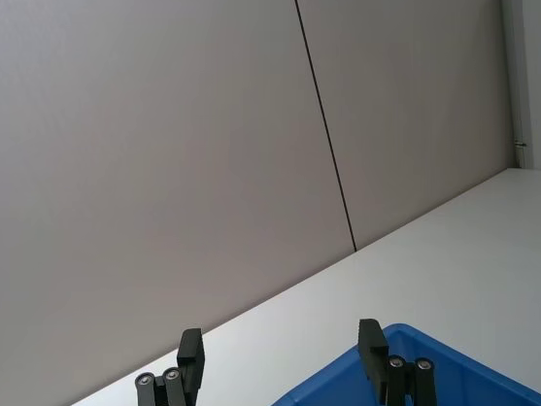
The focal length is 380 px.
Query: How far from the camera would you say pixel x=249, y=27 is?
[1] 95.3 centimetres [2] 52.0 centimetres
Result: 2
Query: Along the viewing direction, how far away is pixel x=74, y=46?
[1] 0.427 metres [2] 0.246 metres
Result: 1
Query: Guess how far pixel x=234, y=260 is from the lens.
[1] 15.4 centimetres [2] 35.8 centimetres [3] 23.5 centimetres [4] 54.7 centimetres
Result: 4
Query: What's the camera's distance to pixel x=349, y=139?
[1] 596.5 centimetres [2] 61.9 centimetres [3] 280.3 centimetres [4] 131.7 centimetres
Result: 2
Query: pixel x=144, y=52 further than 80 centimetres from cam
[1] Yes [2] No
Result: 2
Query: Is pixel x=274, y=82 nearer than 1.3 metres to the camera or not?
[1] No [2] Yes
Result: 2
